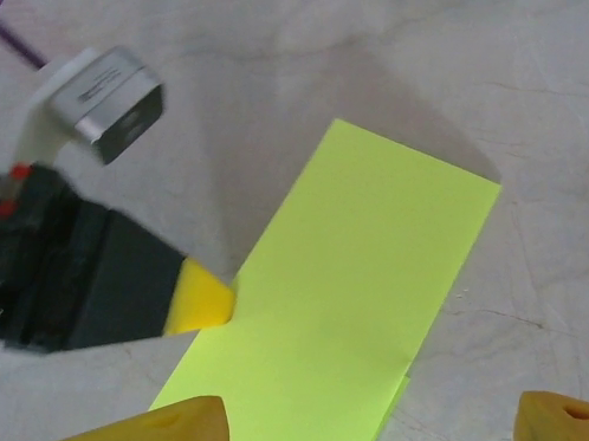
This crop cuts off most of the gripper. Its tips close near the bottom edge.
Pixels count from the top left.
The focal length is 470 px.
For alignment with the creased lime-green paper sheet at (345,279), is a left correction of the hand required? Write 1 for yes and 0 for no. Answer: 1
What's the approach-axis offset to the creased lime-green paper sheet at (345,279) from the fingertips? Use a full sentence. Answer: To be level with the creased lime-green paper sheet at (345,279), the gripper must still advance 0.132 meters.
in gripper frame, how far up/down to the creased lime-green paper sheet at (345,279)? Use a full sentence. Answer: In the tool frame, the vertical correction needed to align with the creased lime-green paper sheet at (345,279) is 0.045 meters down.
